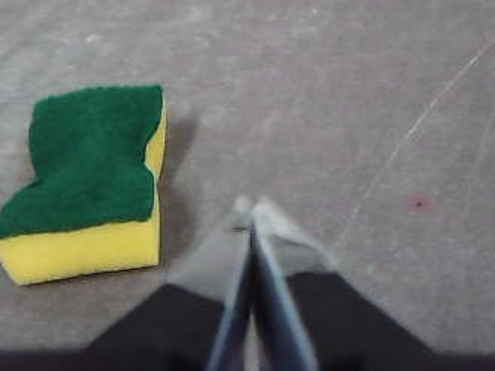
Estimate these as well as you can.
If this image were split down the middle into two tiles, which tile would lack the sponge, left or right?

right

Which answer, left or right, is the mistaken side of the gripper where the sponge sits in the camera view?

right

